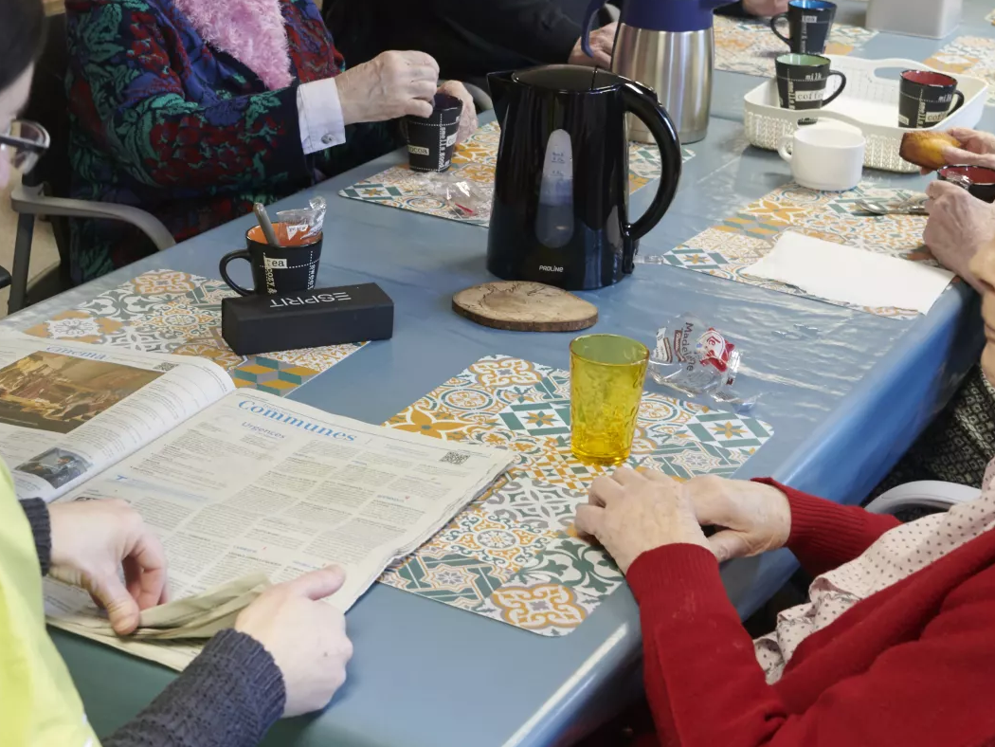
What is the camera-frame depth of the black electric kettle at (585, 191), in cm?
173.6
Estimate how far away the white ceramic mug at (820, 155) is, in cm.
217.8
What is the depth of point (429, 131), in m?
2.164
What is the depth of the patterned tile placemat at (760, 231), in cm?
202.0
